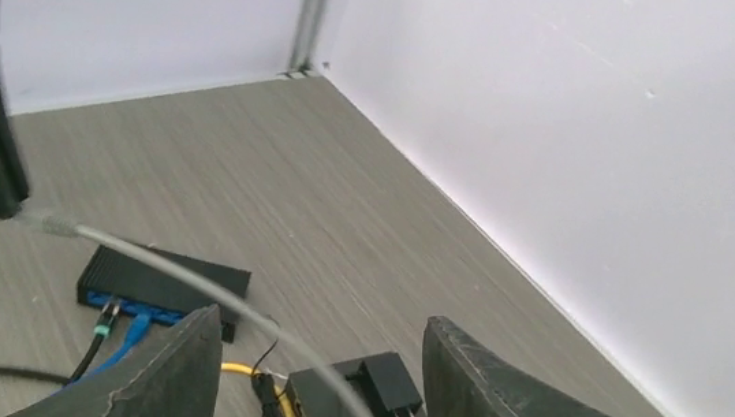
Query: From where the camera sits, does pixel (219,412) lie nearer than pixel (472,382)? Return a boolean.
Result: false
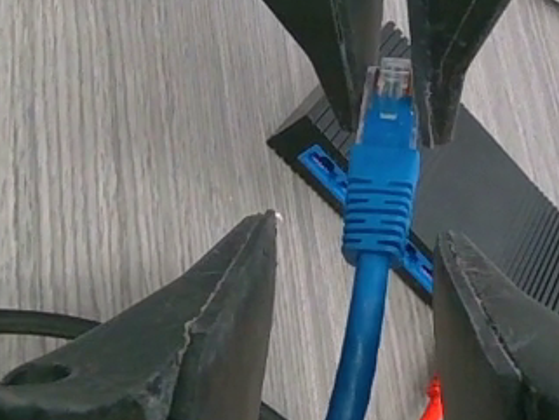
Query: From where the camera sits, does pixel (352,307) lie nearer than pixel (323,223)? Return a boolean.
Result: true
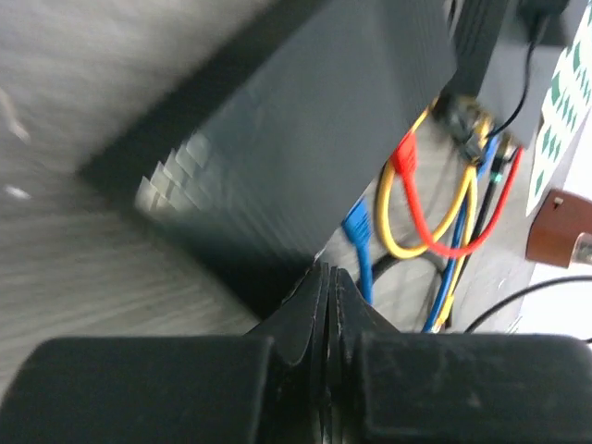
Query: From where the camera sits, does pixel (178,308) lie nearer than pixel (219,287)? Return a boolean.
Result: false
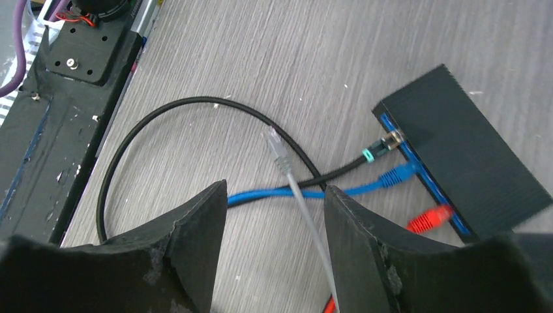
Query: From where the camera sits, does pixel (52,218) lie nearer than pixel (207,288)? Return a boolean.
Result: false
